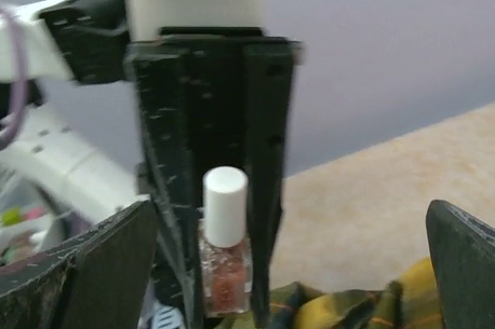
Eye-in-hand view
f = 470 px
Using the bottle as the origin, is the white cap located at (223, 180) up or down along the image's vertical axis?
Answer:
Up
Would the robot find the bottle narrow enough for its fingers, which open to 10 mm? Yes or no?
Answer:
No
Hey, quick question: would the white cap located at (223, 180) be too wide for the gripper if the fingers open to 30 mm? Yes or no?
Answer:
No
